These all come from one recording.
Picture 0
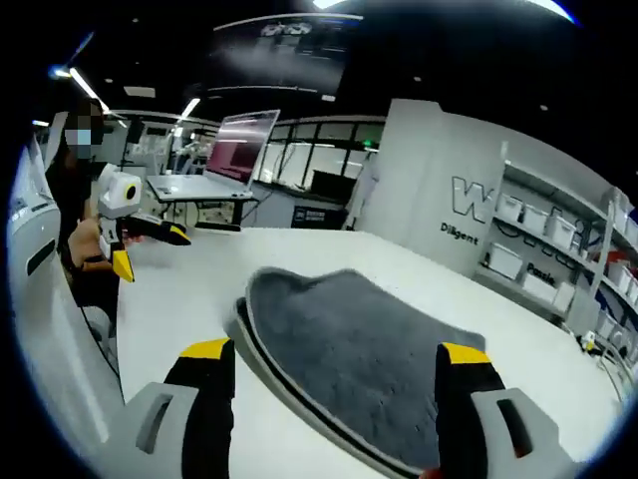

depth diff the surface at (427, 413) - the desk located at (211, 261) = -22.3cm.
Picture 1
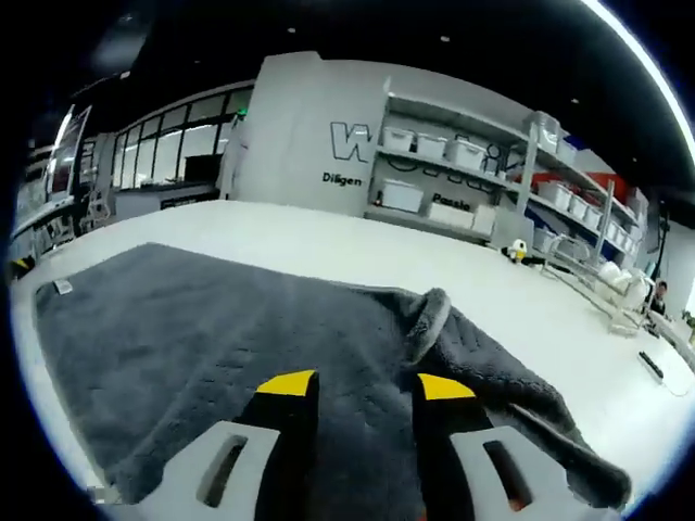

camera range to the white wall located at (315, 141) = 235.2cm.
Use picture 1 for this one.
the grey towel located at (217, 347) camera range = 16.7cm.
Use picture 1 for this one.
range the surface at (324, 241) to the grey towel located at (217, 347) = 40.6cm.
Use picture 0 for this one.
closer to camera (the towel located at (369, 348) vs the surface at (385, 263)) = The towel located at (369, 348).
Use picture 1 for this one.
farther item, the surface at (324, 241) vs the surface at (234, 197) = The surface at (234, 197).
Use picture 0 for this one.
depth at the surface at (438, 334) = 36.2cm.
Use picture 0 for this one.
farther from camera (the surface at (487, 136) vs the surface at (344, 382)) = The surface at (487, 136).
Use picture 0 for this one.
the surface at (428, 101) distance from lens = 224.3cm.
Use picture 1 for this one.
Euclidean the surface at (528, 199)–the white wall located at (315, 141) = 273.9cm.
